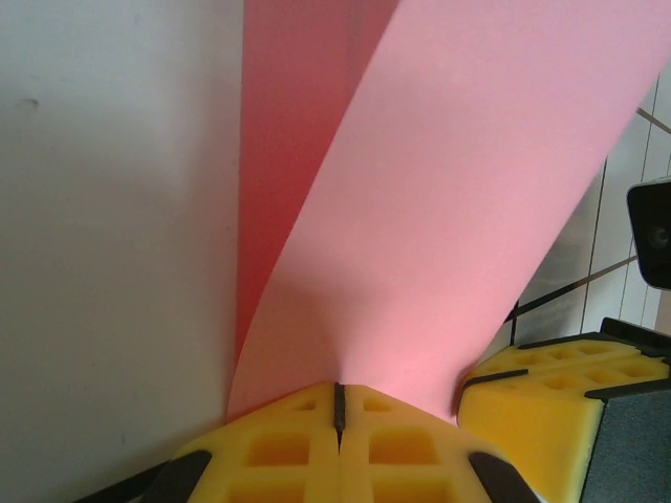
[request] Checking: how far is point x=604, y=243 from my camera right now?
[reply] I'd estimate 24.7 centimetres.
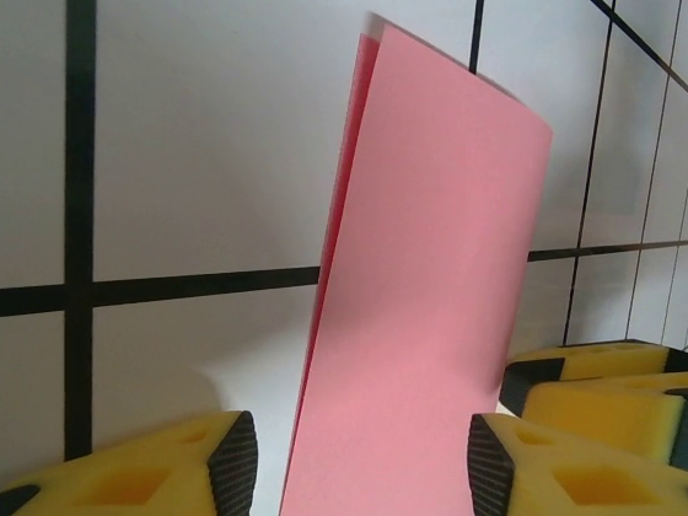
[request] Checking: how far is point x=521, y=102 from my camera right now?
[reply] I'd estimate 15.7 centimetres.
